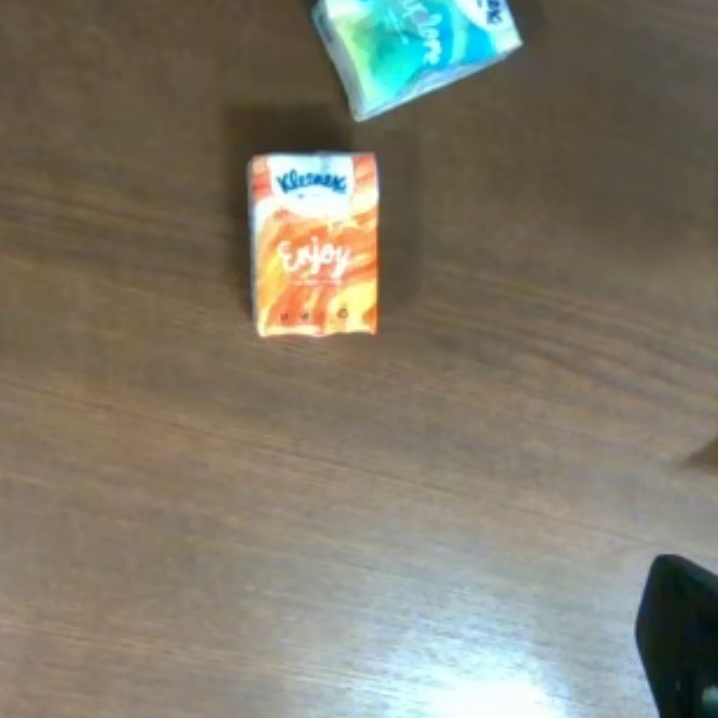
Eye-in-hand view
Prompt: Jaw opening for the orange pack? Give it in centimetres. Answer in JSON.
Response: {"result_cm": 5.0}

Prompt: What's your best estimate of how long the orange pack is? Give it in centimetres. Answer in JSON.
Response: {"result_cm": 7.3}

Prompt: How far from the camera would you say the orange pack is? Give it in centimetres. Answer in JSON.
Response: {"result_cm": 30.8}

